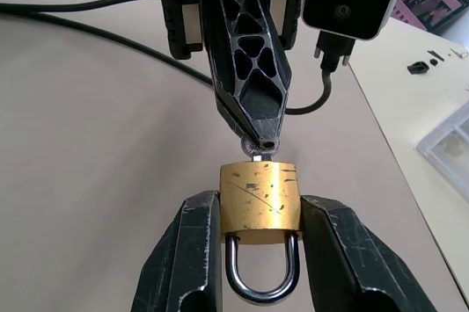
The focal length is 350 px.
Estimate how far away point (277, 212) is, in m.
0.100
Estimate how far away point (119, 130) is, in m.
0.240
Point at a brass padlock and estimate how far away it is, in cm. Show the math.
Position in the image: (260, 199)
Opposite edges: (260, 161), (260, 304)
Span in the image = 304 - 161 = 143 px
Physical span: about 4.2 cm
Distance from the camera = focal length * physical span / span in the image = 350 * 4.2 / 143 = 10.3 cm
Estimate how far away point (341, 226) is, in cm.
7.6
